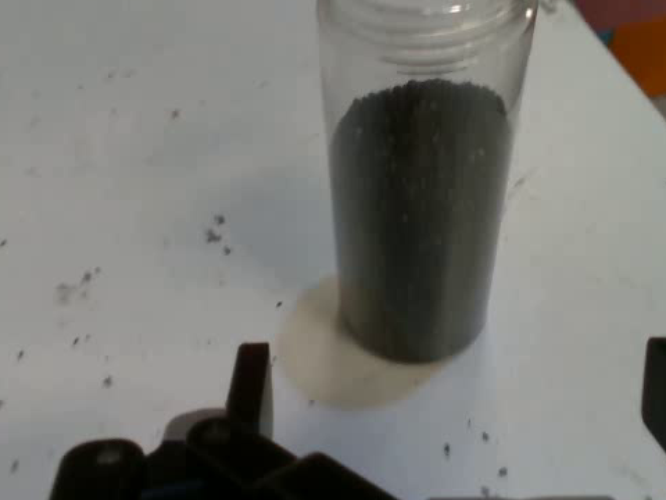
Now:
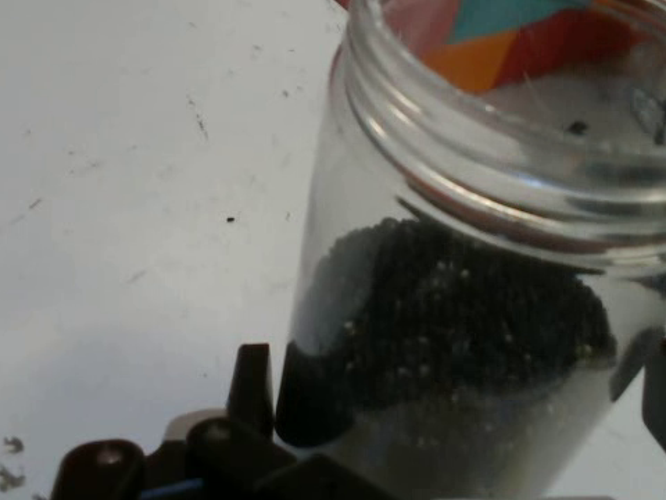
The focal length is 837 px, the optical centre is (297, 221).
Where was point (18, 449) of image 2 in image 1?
[221, 222]
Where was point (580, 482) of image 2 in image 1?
[581, 303]
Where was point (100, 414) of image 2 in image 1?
[271, 212]
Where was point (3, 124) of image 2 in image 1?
[253, 32]
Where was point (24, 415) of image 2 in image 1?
[228, 205]
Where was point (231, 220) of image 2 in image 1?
hidden
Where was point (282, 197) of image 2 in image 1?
hidden
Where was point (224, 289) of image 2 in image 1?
hidden
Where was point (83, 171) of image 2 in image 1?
[297, 67]
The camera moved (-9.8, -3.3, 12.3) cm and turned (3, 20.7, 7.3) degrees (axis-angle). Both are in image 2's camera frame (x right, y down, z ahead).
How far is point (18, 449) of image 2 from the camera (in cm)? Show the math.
Same point in image 1: (221, 222)
Lens distortion: small
Without the rotation = (221, 222) rotated by (-3, -20.7, -7.3) degrees = (-105, 300)
Disparity in y = 300 - 449 = -149 px
Pixels from centre = 300 - 221 = 79 px
Depth = (focal length * move down - pixels from centre * move ahead) / disparity = (837 * (-3.3) - 79 * 12.3) / (-149) = (-2762.1 - 971.7) / (-149) = -3733.8 / (-149) = 25.1 cm
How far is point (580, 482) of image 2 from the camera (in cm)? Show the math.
Same point in image 1: (581, 303)
Lens distortion: small
Without the rotation = (581, 303) rotated by (-3, -20.7, -7.3) degrees = (280, 326)
Disparity in x = 280 - 580 = -300 px
Pixels from centre = 280 - 297 = -17 px
Depth = (focal length * move right - pixels from centre * move ahead) / disparity = (837 * (-9.8) - (-17) * 12.3) / (-300) = (-8202.6 - (-209.1)) / (-300) = -7993.5 / (-300) = 26.6 cm
